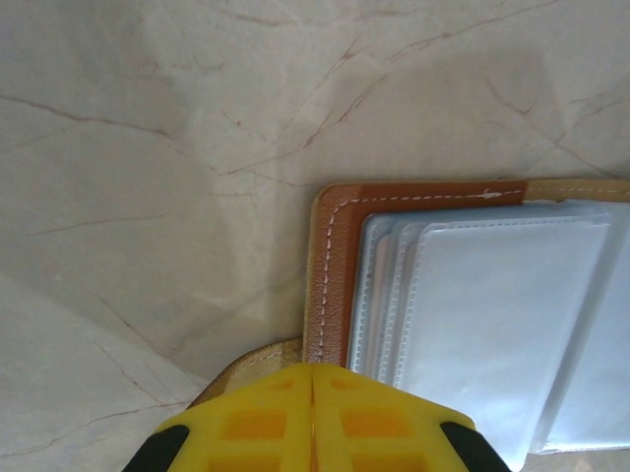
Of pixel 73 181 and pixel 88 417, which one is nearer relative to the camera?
pixel 73 181

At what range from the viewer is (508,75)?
0.293 feet

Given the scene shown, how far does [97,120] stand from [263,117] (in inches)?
1.18

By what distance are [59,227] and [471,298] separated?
3.71 inches

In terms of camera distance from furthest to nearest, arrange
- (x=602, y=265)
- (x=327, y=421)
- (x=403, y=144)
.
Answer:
(x=602, y=265) → (x=403, y=144) → (x=327, y=421)

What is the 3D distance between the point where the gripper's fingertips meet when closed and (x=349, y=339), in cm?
1.4

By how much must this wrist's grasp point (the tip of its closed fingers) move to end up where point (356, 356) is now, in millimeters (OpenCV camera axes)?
(12, -4, 7)

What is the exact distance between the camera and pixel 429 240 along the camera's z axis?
0.087 meters

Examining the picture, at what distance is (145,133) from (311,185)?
0.115ft

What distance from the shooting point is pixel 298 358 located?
0.101 m

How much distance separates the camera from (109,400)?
9.1 centimetres

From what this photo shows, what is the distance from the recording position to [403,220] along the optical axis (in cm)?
8.7

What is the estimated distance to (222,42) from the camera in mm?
69

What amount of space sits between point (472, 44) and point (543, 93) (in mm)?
25

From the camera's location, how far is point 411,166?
0.299 ft

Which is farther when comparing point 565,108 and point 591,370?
point 591,370

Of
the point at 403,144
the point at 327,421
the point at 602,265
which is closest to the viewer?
the point at 327,421

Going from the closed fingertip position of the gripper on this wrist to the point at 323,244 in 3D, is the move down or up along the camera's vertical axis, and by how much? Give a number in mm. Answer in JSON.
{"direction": "up", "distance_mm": 34}

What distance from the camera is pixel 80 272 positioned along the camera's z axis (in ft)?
0.255

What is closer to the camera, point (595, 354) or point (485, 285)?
point (485, 285)

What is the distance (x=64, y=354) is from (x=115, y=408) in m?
0.019

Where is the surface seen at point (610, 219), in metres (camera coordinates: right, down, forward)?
(0.084, -0.005, 0.106)

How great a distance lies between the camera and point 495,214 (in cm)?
9.3

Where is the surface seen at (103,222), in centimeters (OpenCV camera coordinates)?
(-4.0, -0.3, 7.5)

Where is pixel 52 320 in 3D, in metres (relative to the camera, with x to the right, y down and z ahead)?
(-0.053, 0.017, 0.080)

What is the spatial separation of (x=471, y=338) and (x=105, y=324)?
0.091 meters

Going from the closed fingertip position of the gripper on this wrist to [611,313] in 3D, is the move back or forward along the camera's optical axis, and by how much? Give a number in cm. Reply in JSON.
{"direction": "forward", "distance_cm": 2.4}
